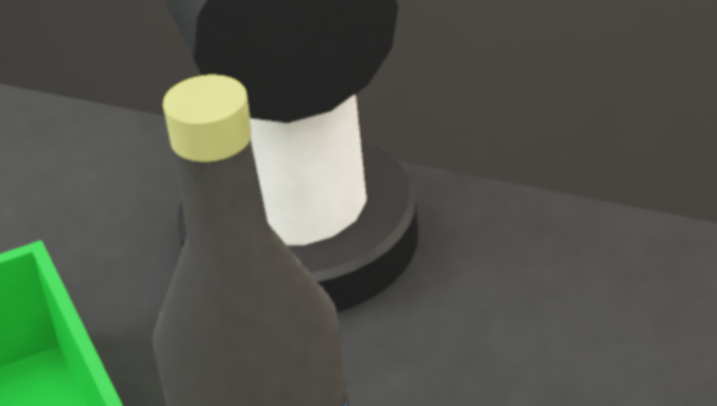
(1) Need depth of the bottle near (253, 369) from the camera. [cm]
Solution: 61.7
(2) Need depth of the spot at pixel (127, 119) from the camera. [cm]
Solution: 109.8
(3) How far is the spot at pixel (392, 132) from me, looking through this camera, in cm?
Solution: 224.5
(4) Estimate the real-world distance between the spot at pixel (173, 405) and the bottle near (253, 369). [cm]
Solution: 4.8
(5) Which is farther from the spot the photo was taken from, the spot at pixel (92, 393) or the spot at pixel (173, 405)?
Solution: spot at pixel (92, 393)
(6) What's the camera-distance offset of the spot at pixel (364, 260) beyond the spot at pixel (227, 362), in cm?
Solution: 29.5
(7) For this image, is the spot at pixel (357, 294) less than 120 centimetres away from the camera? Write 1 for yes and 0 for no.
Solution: 1
